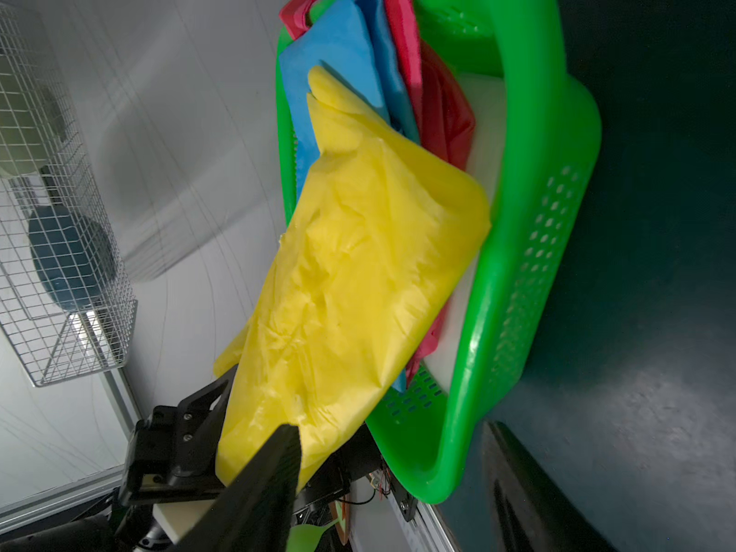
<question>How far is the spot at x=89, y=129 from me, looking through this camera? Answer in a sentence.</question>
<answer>From the look of it, the spot at x=89, y=129 is 42.3 cm from the camera.</answer>
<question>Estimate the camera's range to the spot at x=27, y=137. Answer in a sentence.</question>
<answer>The spot at x=27, y=137 sits 31.2 cm from the camera.</answer>
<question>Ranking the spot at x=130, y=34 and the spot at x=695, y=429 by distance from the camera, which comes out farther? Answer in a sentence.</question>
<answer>Of the spot at x=130, y=34 and the spot at x=695, y=429, the one farther from the camera is the spot at x=130, y=34.</answer>
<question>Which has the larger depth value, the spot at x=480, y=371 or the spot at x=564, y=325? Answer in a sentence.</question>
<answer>As for the spot at x=480, y=371 and the spot at x=564, y=325, the farther away is the spot at x=564, y=325.</answer>
